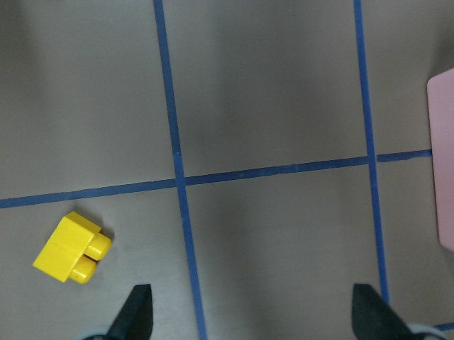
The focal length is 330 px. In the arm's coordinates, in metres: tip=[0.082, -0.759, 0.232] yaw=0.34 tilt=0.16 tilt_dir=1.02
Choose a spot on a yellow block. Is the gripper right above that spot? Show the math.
Yellow block: pixel (72, 251)
Going straight down, the gripper lands at: (217, 216)
Error right in the picture ≈ -0.158 m
Error up in the picture ≈ -0.028 m
Picture right, in the arm's axes = (cos(yaw), sin(yaw)) = (cos(0.34), sin(0.34)) = (0.943, 0.333)
Picture up, in the arm's axes = (-sin(yaw), cos(yaw)) = (-0.333, 0.943)
Move = error right × picture right + error up × picture up = -0.158 × (0.943, 0.333) + (-0.028) × (-0.333, 0.943) = (-0.140, -0.079) m
New position = tip + move = (0.082, -0.759) + (-0.140, -0.079) = (-0.058, -0.838) m
Distance to move = √((-0.140)² + (-0.079)²) = 0.161 m
Lined up (within 0.02 m)? 0.161 ≥ 0.02, so no
